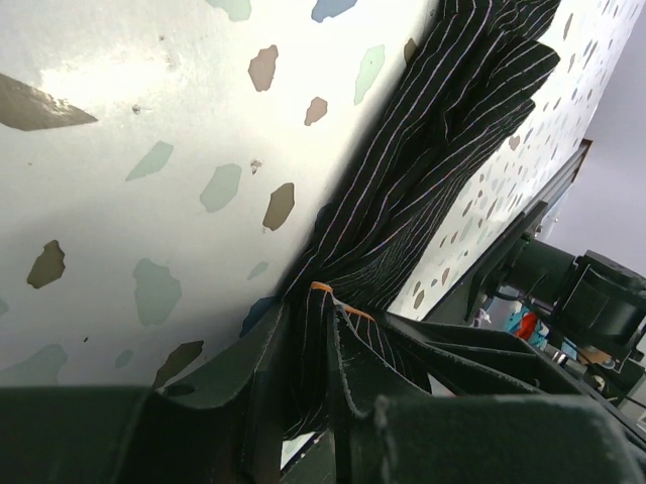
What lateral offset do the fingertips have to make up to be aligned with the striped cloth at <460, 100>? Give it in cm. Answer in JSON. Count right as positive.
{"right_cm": 6.0}
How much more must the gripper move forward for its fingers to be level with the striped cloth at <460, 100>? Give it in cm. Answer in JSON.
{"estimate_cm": 6.3}
